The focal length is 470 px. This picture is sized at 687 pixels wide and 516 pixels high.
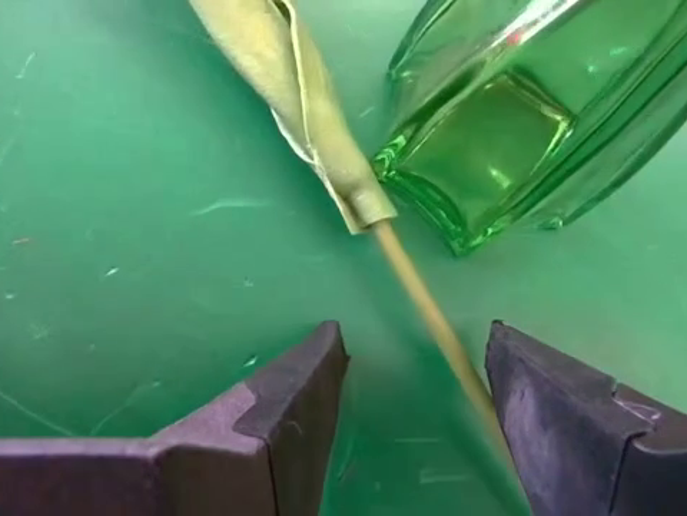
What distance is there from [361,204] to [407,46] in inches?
1.87

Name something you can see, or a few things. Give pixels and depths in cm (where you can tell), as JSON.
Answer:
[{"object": "green glass vase", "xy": [557, 116]}, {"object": "thin green stem", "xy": [434, 323], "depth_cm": 11.2}]

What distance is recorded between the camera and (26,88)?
0.110m

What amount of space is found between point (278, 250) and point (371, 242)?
0.023m

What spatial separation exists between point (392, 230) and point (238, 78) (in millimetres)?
55

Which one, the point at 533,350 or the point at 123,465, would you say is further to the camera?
the point at 533,350

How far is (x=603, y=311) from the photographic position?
12.3 centimetres

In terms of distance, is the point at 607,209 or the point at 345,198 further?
the point at 607,209

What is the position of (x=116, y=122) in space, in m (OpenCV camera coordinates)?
(-0.053, -0.032, 0.112)

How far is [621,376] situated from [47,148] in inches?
6.03

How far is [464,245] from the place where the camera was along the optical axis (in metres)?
0.117

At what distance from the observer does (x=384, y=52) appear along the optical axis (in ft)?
0.427

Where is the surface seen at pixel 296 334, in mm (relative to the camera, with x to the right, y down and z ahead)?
(-11, 18, 108)

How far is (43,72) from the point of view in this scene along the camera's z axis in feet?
0.366

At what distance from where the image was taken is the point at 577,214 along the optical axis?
0.122 meters

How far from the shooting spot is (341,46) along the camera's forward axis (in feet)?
0.420

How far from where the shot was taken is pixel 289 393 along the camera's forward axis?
0.070 m

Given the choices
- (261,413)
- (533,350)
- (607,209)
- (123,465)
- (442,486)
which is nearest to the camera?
(123,465)
